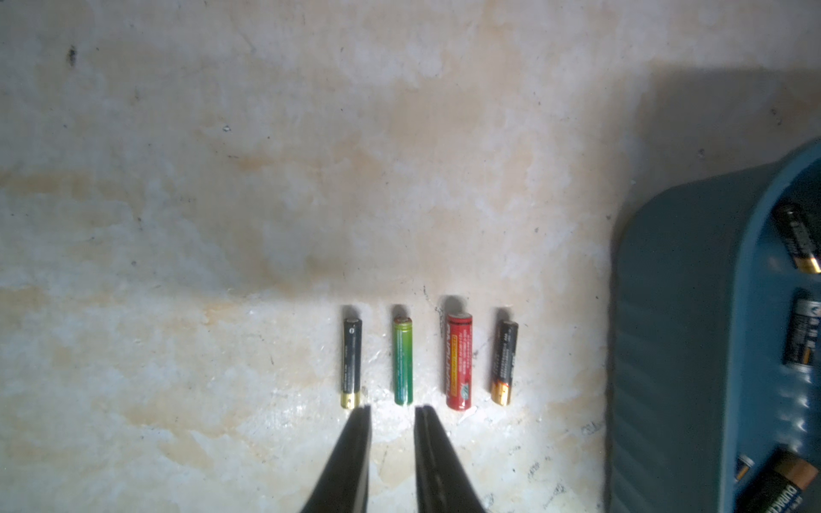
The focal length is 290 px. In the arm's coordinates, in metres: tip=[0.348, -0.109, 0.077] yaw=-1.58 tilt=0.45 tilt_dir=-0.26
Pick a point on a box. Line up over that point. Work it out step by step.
Box: pixel (675, 332)
Where the gripper would land: (387, 351)
Gap right in the picture ≈ 0.124 m
Gap up in the picture ≈ 0.018 m
Picture right, in the arm's axes = (cos(yaw), sin(yaw)) = (cos(-1.58), sin(-1.58)) = (-0.009, -1.000)
Picture up, in the arm's axes = (-sin(yaw), cos(yaw)) = (1.000, -0.009)
Move = gap right × picture right + gap up × picture up = 0.124 × (-0.009, -1.000) + 0.018 × (1.000, -0.009) = (0.017, -0.124) m
Target = tip + move = (0.348, -0.109) + (0.017, -0.124) = (0.365, -0.233) m
Distance to move = √(0.017² + (-0.124)²) = 0.125 m
Lined up to begin with (within 0.02 m)? 0.125 ≥ 0.02, so no
